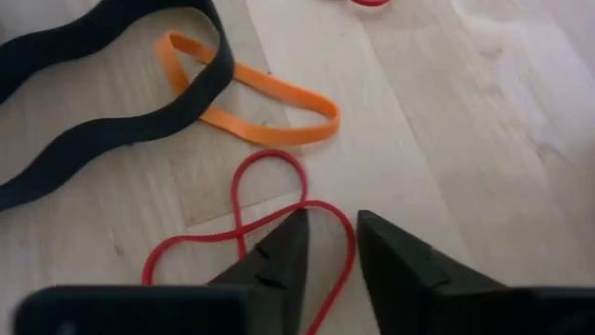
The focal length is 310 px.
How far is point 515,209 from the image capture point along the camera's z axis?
100 millimetres

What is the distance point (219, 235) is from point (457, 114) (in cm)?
9.2

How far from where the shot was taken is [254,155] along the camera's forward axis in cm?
10.1

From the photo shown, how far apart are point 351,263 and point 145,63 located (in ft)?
0.325

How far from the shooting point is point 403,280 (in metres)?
0.068

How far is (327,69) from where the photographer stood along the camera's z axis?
4.37 inches

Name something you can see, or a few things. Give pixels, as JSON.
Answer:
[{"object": "red band", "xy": [271, 210]}]

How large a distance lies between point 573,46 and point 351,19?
9.6 cm

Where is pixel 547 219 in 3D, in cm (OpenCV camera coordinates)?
(8.4, 1.7, 10.1)

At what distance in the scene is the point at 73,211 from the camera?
0.094 metres

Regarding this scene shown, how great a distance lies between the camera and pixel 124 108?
4.12 inches

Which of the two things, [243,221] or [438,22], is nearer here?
[243,221]

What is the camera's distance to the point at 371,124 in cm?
10.6

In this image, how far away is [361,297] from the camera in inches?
3.63

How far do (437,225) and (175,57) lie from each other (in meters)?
0.106

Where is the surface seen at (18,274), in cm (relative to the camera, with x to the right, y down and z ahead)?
(-7.9, 3.0, 8.7)
